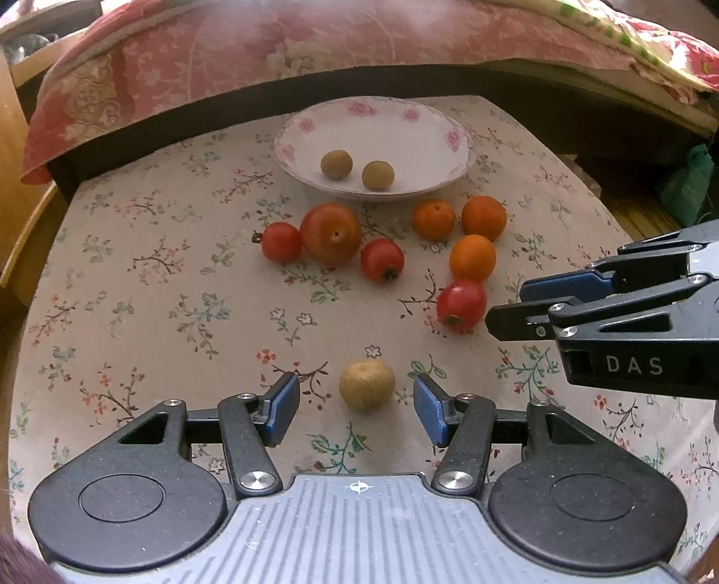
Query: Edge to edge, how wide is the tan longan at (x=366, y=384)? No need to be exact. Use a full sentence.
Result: A grasp on the tan longan at (x=366, y=384) requires a jaw opening of about 3 cm.
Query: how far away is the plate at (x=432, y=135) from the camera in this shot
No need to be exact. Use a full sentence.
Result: From where the picture was taken, the plate at (x=432, y=135) is about 31 cm away.
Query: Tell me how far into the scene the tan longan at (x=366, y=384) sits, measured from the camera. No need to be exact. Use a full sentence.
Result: The camera is separated from the tan longan at (x=366, y=384) by 16 cm.
